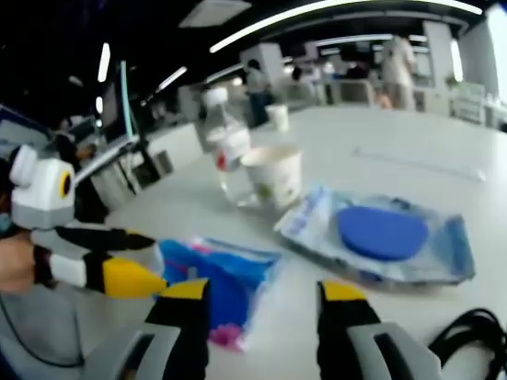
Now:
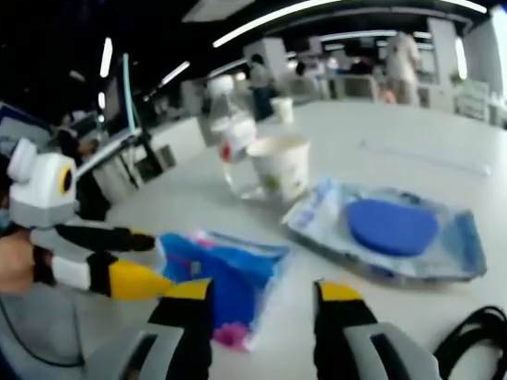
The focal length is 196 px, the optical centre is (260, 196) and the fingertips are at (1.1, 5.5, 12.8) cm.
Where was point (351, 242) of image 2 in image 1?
[341, 248]
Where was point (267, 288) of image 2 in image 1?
[259, 292]
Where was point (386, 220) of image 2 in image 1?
[376, 226]
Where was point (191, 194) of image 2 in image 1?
[188, 201]
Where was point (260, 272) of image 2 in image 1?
[253, 277]
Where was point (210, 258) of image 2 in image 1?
[206, 263]
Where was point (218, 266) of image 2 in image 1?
[214, 272]
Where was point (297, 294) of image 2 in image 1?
[289, 298]
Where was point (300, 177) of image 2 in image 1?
[292, 185]
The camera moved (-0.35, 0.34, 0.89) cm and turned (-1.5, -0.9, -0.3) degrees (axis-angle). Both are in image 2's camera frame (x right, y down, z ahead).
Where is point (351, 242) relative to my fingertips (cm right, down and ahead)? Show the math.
Match in image 1: (341, 248)
Lens distortion: too large to triangulate
Depth: about 17.0 cm
Right of the camera: about 8.7 cm
Down from the camera: about 4.4 cm
Offset = (right, down, depth) - fingertips = (8.7, 4.4, 17.0) - (1.1, 5.5, 12.8) = (7.6, -1.1, 4.2) cm
Would the fingertips close on that exact spot? no
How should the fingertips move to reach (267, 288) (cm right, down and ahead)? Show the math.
Match in image 1: (259, 292)
Lens distortion: small
With the camera's turn undone = (259, 292) rotated by (1.5, 0.9, 0.3) degrees = (262, 286)
Shift in x = 262 - 267 = -5 px, too small to triangulate
Depth: about 12.3 cm
Right of the camera: about 0.5 cm
Down from the camera: about 6.3 cm
Offset = (right, down, depth) - fingertips = (0.5, 6.3, 12.3) - (1.1, 5.5, 12.8) = (-0.6, 0.8, -0.5) cm
Would the fingertips close on that exact spot? yes
